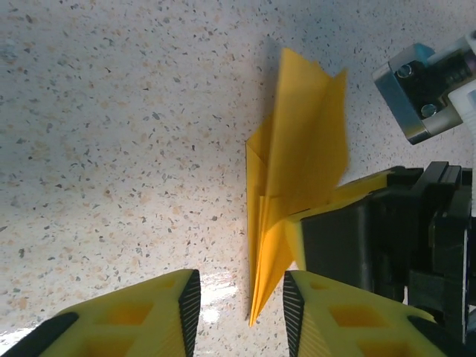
is the paper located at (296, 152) left of the jaws No.
What's the forward offset of the paper from the fingertips along the tool axis? [centimeters] About 14.2 cm, forward only.
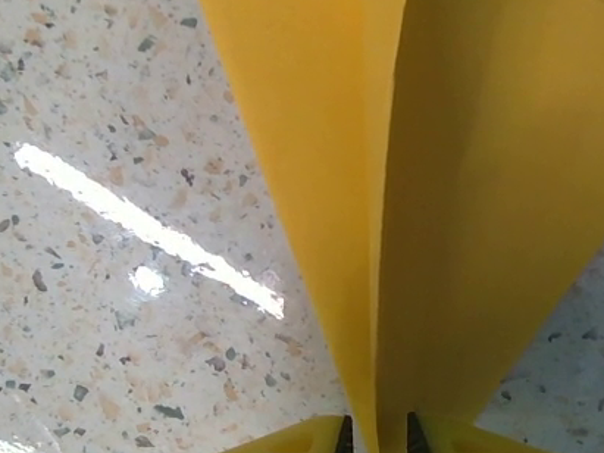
is the paper located at (460, 111) left of the jaws No.
What's the forward offset of the paper located at (460, 111) from the fingertips along the tool axis? [centimeters] About 2.0 cm, forward only.
